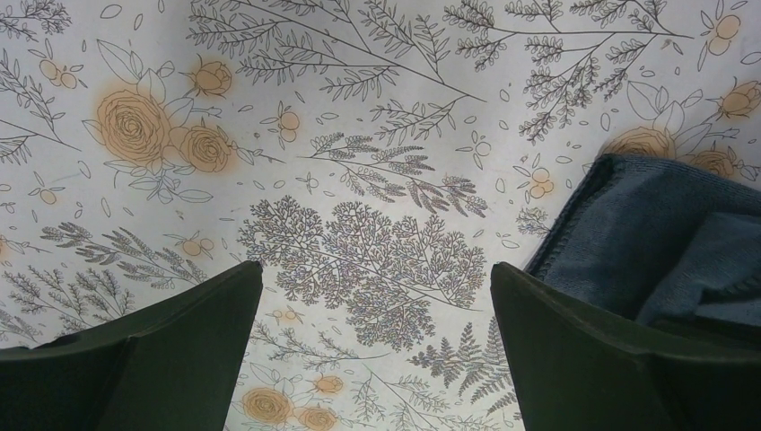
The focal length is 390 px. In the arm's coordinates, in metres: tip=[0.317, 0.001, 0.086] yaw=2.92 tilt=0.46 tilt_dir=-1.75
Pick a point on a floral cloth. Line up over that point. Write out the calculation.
Floral cloth: at (353, 141)
Where the gripper would land: (381, 195)
Error right in the image ≈ -0.015 m
Error up in the image ≈ 0.031 m
Image right, in the arm's axes = (cos(yaw), sin(yaw)) = (cos(2.92), sin(2.92)) = (-0.976, 0.220)
Image up, in the arm's axes = (-sin(yaw), cos(yaw)) = (-0.220, -0.976)
Move = error right × image right + error up × image up = -0.015 × (-0.976, 0.220) + 0.031 × (-0.220, -0.976) = (0.008, -0.034) m
Target = tip + move = (0.317, 0.001) + (0.008, -0.034) = (0.325, -0.033) m
Length of the move = √(0.008² + (-0.034)²) = 0.035 m
Lined up to begin with (within 0.02 m)? 0.035 ≥ 0.02, so no
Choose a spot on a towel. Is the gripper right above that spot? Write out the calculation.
Towel: at (648, 251)
Where the gripper would land: (381, 195)
Error right in the image ≈ 0.159 m
Error up in the image ≈ -0.031 m
Image right, in the arm's axes = (cos(yaw), sin(yaw)) = (cos(2.92), sin(2.92)) = (-0.976, 0.220)
Image up, in the arm's axes = (-sin(yaw), cos(yaw)) = (-0.220, -0.976)
Move = error right × image right + error up × image up = 0.159 × (-0.976, 0.220) + (-0.031) × (-0.220, -0.976) = (-0.148, 0.065) m
Target = tip + move = (0.317, 0.001) + (-0.148, 0.065) = (0.169, 0.066) m
Length of the move = √((-0.148)² + 0.065²) = 0.162 m
Lined up (within 0.02 m)? 0.162 ≥ 0.02, so no
